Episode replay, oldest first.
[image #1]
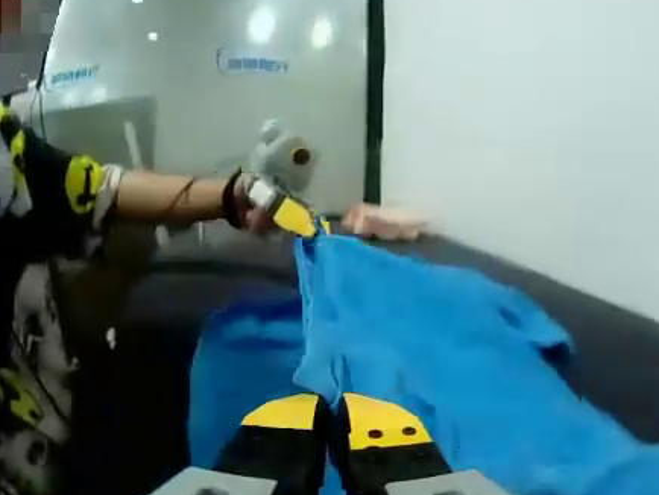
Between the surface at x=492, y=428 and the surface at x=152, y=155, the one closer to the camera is the surface at x=492, y=428.
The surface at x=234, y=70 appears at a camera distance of 904mm.
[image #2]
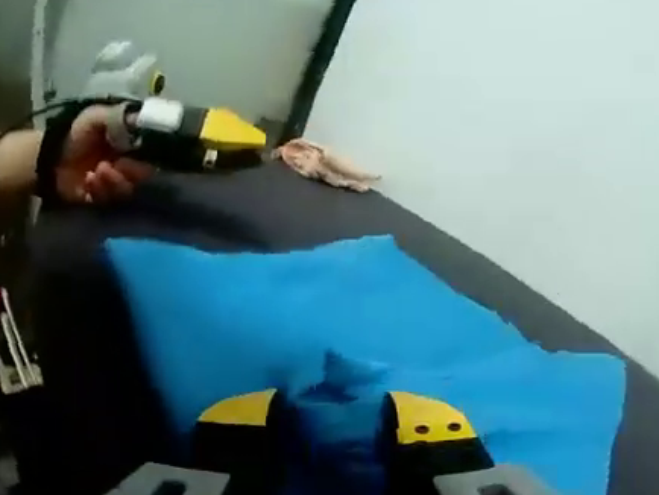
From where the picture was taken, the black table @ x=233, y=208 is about 354mm away.
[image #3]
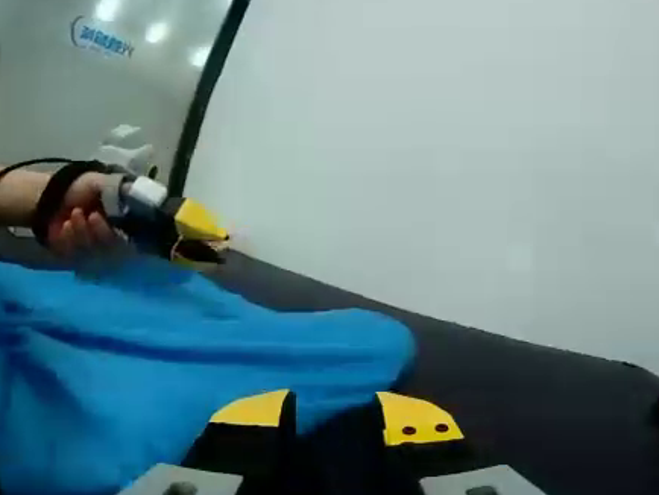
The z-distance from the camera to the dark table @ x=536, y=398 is 253mm.
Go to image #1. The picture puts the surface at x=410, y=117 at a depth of 915mm.
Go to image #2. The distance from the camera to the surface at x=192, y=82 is 712mm.
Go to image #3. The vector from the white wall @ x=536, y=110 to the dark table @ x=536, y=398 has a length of 543mm.
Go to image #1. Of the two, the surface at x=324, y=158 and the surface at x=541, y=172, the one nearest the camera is the surface at x=541, y=172.
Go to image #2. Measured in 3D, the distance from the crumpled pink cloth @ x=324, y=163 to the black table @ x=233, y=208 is 325mm.
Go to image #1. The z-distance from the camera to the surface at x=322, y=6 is 924mm.
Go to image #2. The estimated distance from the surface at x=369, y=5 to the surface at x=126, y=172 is 921mm.
